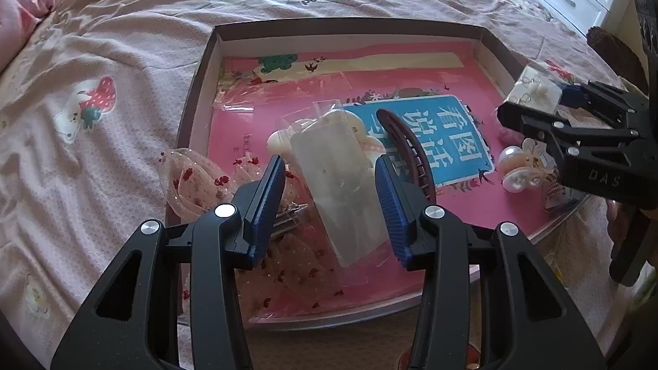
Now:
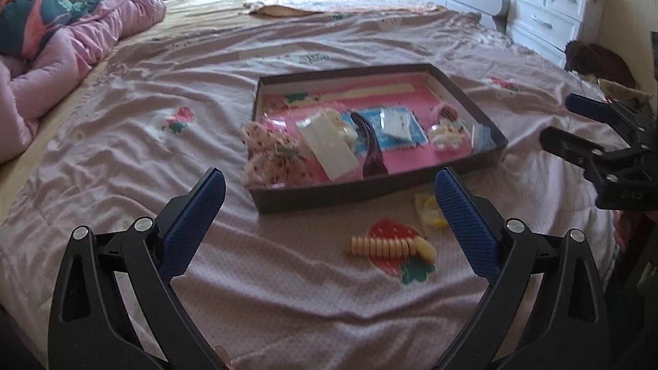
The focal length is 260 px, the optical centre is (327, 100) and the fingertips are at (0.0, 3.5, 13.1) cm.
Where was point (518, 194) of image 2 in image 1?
[586, 258]
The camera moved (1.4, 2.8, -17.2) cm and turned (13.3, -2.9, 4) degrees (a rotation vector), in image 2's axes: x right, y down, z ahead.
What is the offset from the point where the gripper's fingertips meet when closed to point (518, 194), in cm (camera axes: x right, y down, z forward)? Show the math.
Match in image 1: (586, 258)
Lens distortion: too large to triangulate
Estimated depth ≈ 22.9 cm
Right of the camera ≈ 22.4 cm
Down from the camera ≈ 11.1 cm
From the fingertips = (right, down, depth) − fingertips = (22.4, 11.1, 22.9) − (0.0, 3.5, 13.1) = (22.4, 7.6, 9.8) cm
Between the fingers? no
